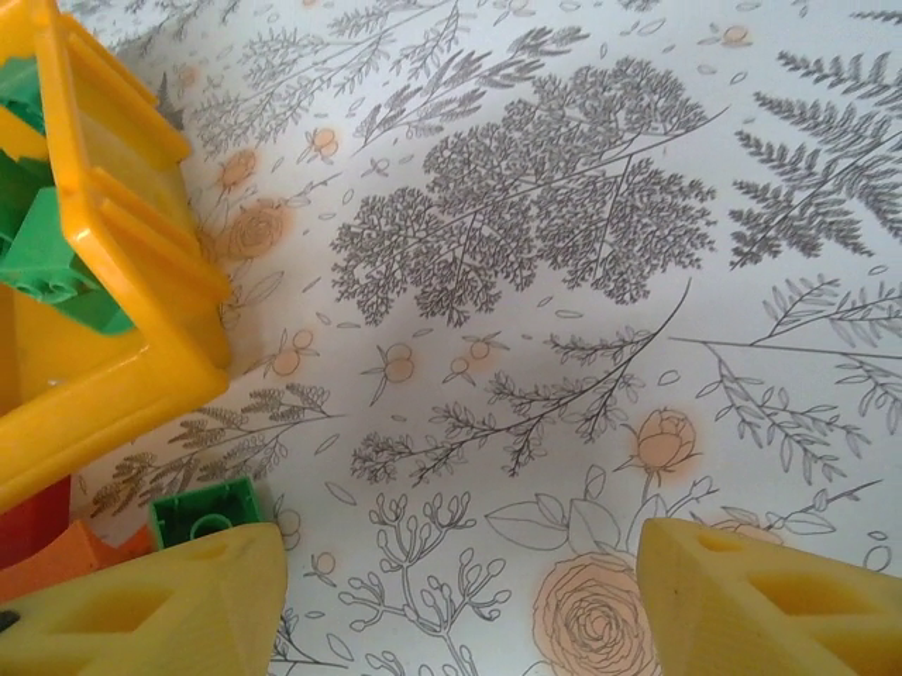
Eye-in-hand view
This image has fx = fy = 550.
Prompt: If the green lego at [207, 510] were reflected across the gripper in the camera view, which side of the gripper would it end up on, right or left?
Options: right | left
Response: right

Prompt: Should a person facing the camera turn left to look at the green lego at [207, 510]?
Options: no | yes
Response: no

